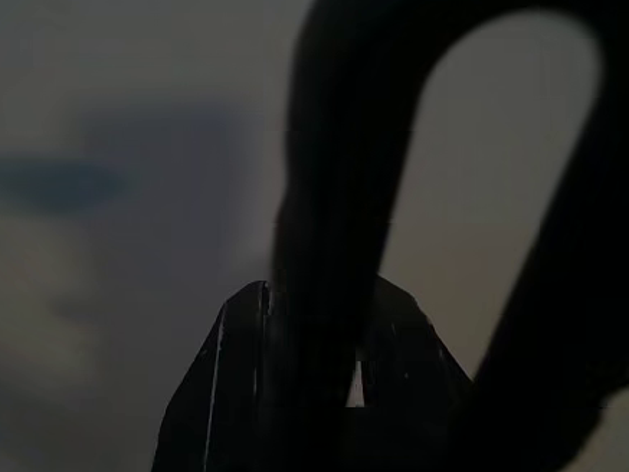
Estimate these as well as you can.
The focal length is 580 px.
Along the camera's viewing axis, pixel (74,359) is 29.7 centimetres out.
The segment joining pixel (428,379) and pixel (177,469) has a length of 3.3 centimetres.
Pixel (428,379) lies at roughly 7.8 centimetres from the camera.
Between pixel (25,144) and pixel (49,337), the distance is 12.3 centimetres.
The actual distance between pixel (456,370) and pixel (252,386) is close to 2.7 centimetres.
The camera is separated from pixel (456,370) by 8.1 centimetres.
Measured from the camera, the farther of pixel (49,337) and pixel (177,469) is pixel (49,337).
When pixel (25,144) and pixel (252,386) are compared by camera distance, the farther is pixel (25,144).
